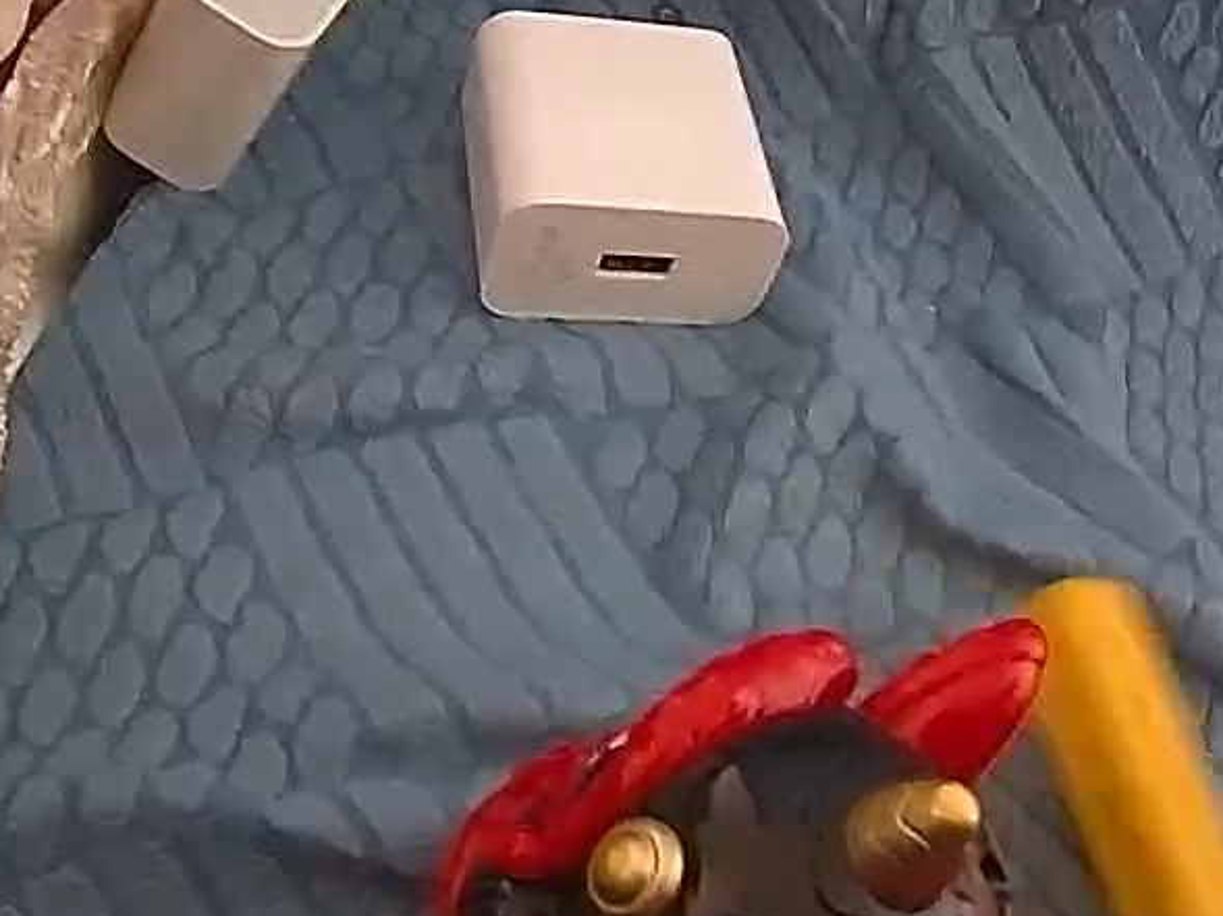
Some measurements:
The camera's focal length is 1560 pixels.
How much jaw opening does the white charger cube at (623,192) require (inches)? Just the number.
2
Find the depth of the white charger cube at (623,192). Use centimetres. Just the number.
25
